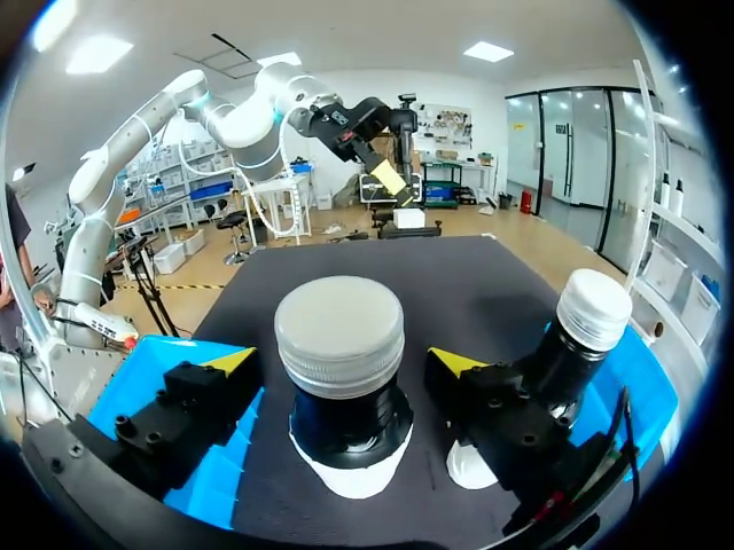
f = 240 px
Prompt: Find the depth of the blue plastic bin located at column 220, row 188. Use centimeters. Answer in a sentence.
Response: The blue plastic bin located at column 220, row 188 sits about 365.8 cm away.

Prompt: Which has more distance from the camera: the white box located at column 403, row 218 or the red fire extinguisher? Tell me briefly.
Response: The red fire extinguisher, I'd say.

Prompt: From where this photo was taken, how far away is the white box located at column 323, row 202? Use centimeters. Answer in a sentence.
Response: I'd estimate 404.2 cm.

